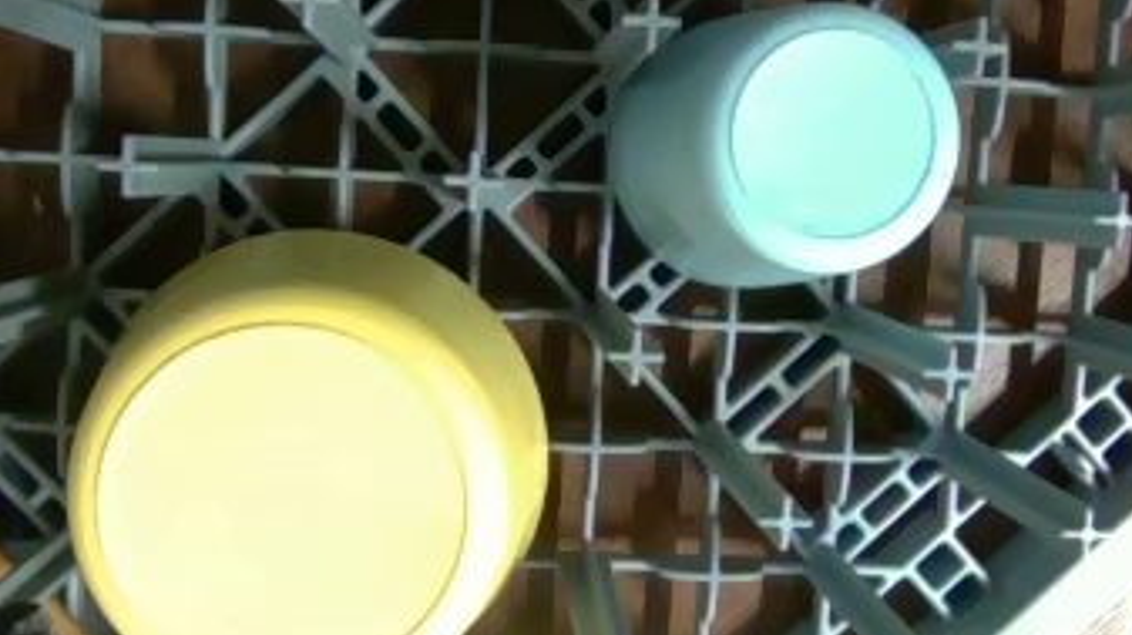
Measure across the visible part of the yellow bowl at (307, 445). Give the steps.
Actual span ~ 10.2 cm
Opposite edges: (104, 370), (510, 573)
Span in pixels = sqrt((510 - 104)**2 + (573 - 370)**2) = 454 px
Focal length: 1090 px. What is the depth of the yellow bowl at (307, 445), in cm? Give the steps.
Depth = focal length * actual span / span in pixels = 1090 * 10.2 / 454 = 24.5 cm
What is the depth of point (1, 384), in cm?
31.3
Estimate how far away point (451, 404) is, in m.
0.242
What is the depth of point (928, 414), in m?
0.337
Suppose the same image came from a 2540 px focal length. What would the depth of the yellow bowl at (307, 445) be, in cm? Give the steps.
Depth = focal length * actual span / span in pixels = 2540 * 10.2 / 454 = 57.1 cm
